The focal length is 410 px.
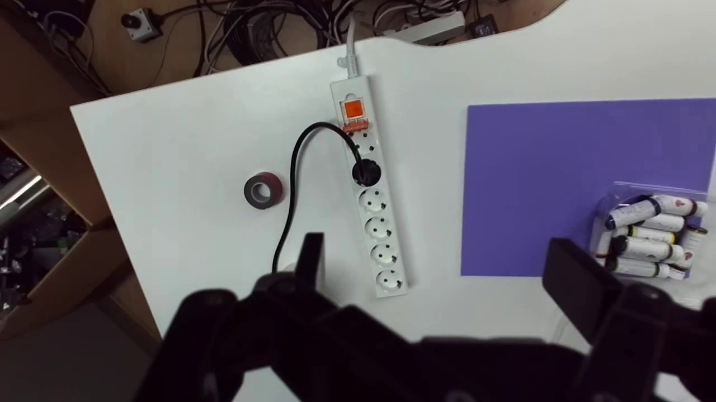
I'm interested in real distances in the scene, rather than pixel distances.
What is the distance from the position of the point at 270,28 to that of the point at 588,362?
1308 mm

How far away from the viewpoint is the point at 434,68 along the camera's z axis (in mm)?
547

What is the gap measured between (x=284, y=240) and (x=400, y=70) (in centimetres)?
30.7

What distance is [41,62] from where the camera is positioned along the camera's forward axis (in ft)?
3.585

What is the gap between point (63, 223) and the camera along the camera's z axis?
1.095m

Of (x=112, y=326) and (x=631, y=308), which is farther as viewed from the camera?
(x=112, y=326)

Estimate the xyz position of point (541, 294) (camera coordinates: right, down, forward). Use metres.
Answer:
(0.278, 0.141, 0.631)

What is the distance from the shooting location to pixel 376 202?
585mm

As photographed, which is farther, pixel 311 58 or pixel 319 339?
pixel 311 58

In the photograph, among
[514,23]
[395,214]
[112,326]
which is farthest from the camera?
[112,326]

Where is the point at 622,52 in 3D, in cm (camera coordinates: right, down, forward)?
(33.6, -19.3, 52.5)

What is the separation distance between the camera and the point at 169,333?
94 millimetres

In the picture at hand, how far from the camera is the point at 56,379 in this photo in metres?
1.248

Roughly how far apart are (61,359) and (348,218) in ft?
4.037

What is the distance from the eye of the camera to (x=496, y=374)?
0.282ft

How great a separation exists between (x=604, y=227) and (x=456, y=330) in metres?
0.269

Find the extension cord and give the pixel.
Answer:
[373, 201]

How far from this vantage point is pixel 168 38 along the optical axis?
125.9cm
